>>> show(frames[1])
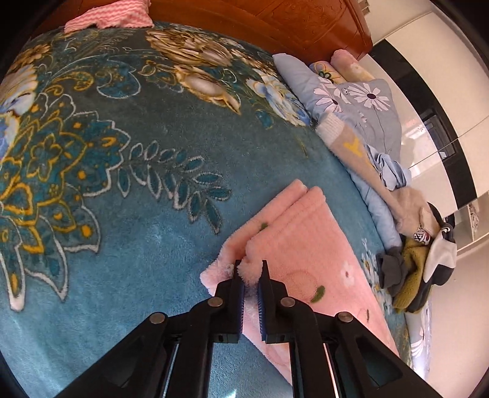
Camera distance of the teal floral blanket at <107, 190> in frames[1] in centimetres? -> It's 10.4 cm away.
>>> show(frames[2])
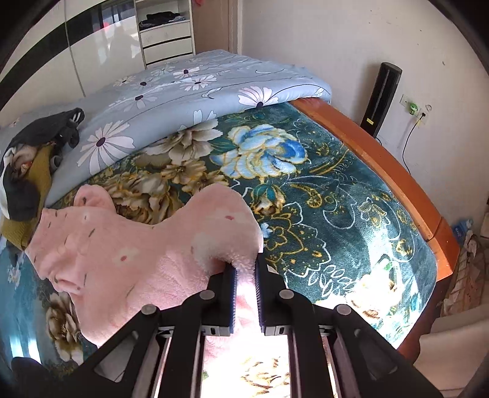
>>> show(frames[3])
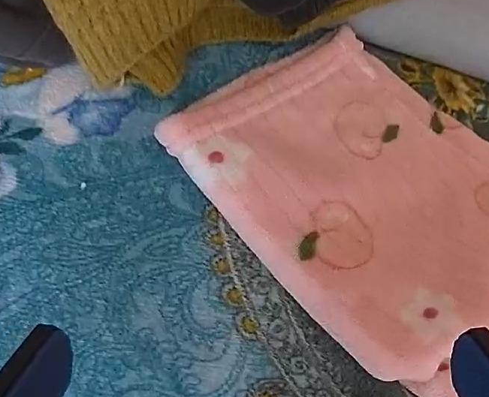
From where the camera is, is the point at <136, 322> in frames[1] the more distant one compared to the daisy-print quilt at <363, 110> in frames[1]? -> nope
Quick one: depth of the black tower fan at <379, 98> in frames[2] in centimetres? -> The camera is 84.3 cm from the black tower fan at <379, 98> in frames[2].
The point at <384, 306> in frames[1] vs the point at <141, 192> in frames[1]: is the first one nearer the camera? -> nope
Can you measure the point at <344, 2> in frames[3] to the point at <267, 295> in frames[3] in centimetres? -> 20.0 cm
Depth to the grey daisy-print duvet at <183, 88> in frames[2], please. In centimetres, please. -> 50.2 cm from the camera.
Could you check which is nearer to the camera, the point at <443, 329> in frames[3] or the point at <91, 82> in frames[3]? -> It looks like the point at <443, 329> in frames[3] is nearer.
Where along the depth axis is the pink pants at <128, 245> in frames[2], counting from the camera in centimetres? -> Maybe 18.3 cm.
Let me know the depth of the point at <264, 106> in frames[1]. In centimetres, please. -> It's 30.5 cm away.
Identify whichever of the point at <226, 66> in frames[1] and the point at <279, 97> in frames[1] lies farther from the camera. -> The point at <279, 97> in frames[1] is the more distant one.
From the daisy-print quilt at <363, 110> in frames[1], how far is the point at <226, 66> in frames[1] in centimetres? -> Straight line: 66.9 cm.
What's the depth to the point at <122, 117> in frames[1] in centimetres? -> The camera is 12.9 cm from the point at <122, 117> in frames[1].
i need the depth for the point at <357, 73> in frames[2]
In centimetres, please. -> That's 100.7 cm.
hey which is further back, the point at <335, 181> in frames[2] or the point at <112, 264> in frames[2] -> Farther: the point at <335, 181> in frames[2]
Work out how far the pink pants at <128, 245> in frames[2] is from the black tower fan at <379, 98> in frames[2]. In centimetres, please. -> Straight line: 146.9 cm.
